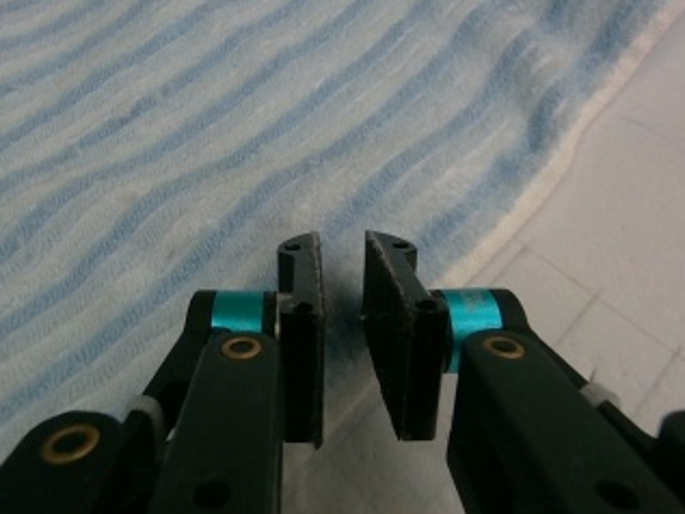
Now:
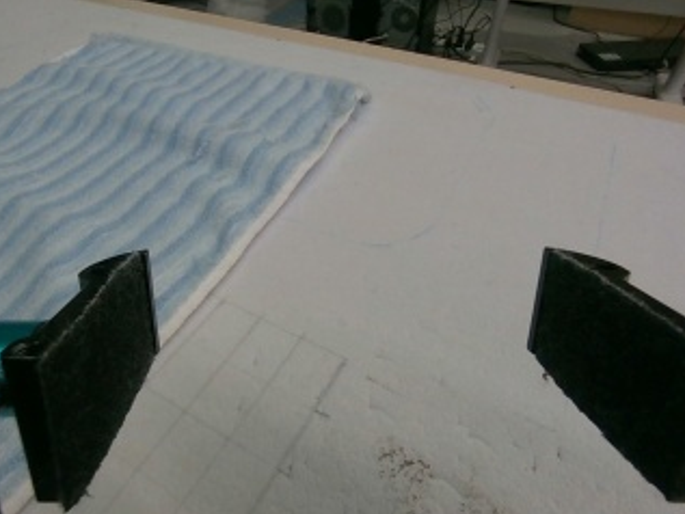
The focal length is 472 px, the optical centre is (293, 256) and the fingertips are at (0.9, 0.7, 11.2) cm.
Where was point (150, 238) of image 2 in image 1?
[415, 101]
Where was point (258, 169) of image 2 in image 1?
[584, 4]
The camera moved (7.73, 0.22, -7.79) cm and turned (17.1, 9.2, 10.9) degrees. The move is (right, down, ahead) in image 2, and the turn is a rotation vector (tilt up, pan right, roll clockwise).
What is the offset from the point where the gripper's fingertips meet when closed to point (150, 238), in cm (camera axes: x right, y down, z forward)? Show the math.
Same point in image 1: (415, 101)
Lens distortion: small
With the camera's turn undone = (415, 101) rotated by (-17.1, -9.2, -10.9) degrees = (316, 237)
Shift in x = 316 - 150 = 166 px
Pixels from centre = 316 - 293 = 23 px
Depth = (focal length · move right - pixels from centre · move ahead) / shift = (472 · 7.73 - 23 · (-7.79)) / 166 = (3648.56 - (-179.17)) / 166 = 3827.73 / 166 = 23.1 cm
Right of the camera = (x - centre x) · depth / focal length = (150 - 293) · 23.1 / 472 = -7.0 cm
Down from the camera = (y - centre y) · depth / focal length = (238 - 256) · 23.1 / 472 = -0.9 cm
From the fingertips = (right, down, depth) - fingertips = (-7.0, -0.9, 23.1) - (0.9, 0.7, 11.2) = (-7.9, -1.6, 11.9) cm
Between the fingers? no
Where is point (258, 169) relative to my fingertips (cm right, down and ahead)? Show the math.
Same point in image 1: (584, 4)
Lens distortion: small
With the camera's turn undone = (584, 4) rotated by (-17.1, -9.2, -10.9) degrees = (433, 141)
Shift in x = 433 - 258 = 175 px
Pixels from centre = 433 - 293 = 140 px
Depth = (focal length · move right - pixels from centre · move ahead) / shift = (472 · 7.73 - 140 · (-7.79)) / 175 = (3648.56 - (-1090.6)) / 175 = 4739.16 / 175 = 27.1 cm
Right of the camera = (x - centre x) · depth / focal length = (258 - 293) · 27.1 / 472 = -2.0 cm
Down from the camera = (y - centre y) · depth / focal length = (169 - 256) · 27.1 / 472 = -5.0 cm
From the fingertips = (right, down, depth) - fingertips = (-2.0, -5.0, 27.1) - (0.9, 0.7, 11.2) = (-2.9, -5.7, 15.9) cm
Between the fingers? no
